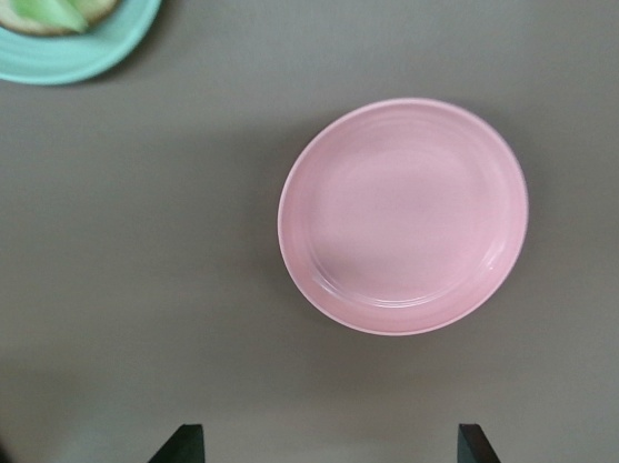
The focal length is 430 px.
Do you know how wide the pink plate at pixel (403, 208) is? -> around 7.8 inches
